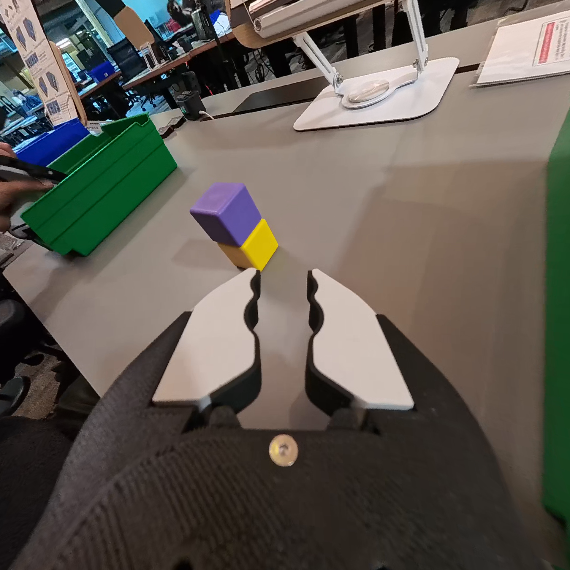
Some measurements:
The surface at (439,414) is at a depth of 6.2 cm.
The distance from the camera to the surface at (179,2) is 172.3 cm.
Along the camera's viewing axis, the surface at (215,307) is 9.7 cm out.
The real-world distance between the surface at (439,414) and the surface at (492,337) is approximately 13.1 cm.
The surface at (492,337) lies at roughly 15.4 cm from the camera.
